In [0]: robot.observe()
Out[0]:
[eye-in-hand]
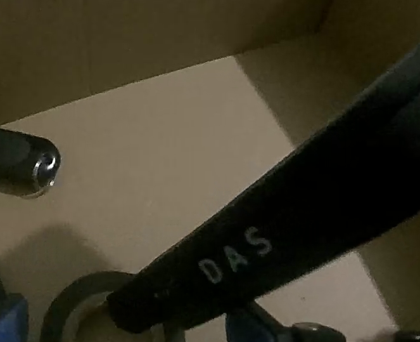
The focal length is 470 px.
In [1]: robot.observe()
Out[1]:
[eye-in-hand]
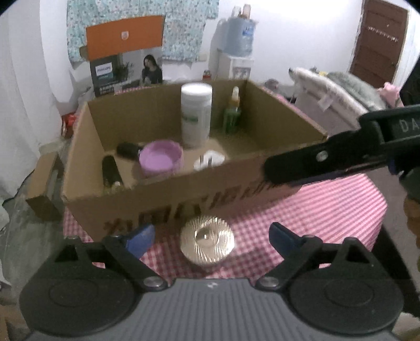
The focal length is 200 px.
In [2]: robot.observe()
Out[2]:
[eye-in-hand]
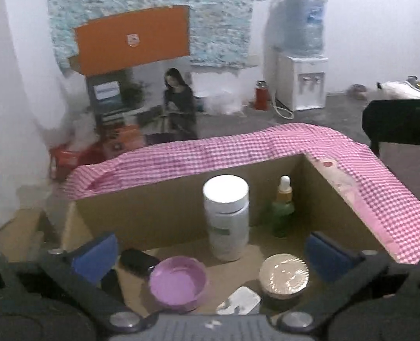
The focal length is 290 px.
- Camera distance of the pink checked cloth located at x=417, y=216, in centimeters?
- The camera is 38.7cm from the pink checked cloth located at x=417, y=216.
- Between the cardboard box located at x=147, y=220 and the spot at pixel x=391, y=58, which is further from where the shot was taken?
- The spot at pixel x=391, y=58 lies farther out.
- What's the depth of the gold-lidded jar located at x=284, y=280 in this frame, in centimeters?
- 30.2cm, roughly.
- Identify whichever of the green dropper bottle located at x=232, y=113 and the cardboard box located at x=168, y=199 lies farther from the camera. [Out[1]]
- I think the green dropper bottle.
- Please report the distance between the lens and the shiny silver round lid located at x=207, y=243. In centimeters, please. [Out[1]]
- Around 19.1cm.
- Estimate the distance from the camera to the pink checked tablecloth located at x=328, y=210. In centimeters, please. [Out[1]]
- Depth: 28.0cm.
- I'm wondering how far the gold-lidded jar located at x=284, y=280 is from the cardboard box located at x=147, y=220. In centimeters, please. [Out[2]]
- Close to 18.6cm.
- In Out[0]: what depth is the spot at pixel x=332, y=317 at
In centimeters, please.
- Close to 24.0cm.
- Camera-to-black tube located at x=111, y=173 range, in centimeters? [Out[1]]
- Around 27.3cm.
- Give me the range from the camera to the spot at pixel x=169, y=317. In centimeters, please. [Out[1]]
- It's about 4.5cm away.
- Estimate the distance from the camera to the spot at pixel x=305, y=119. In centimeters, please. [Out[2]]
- Close to 169.2cm.
